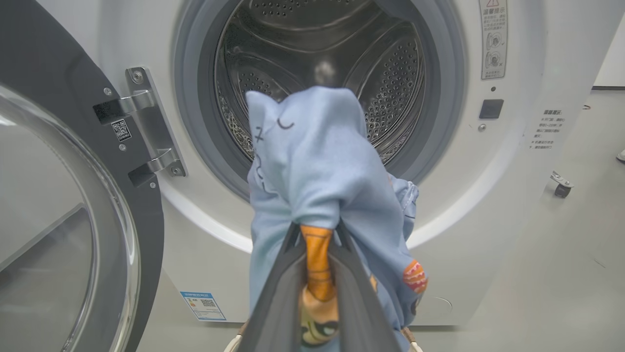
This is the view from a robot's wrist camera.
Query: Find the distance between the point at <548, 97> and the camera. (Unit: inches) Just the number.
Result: 10.0
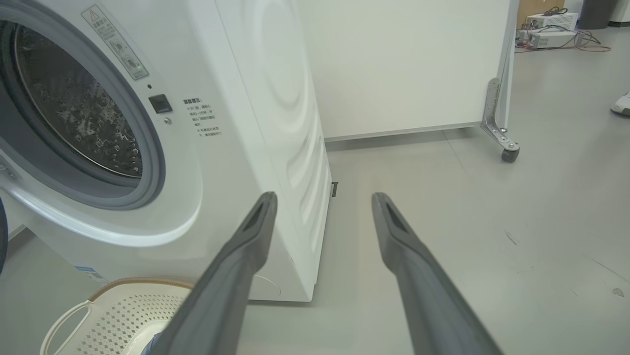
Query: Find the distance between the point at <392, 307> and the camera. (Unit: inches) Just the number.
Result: 19.8
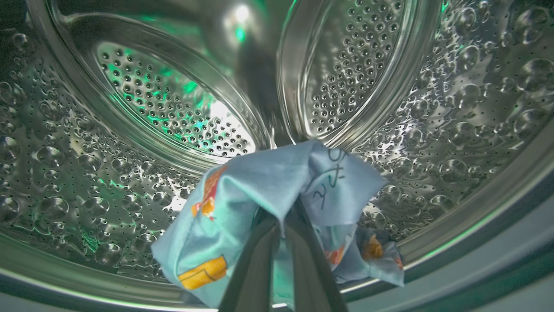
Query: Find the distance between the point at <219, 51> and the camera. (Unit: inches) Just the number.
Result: 11.3
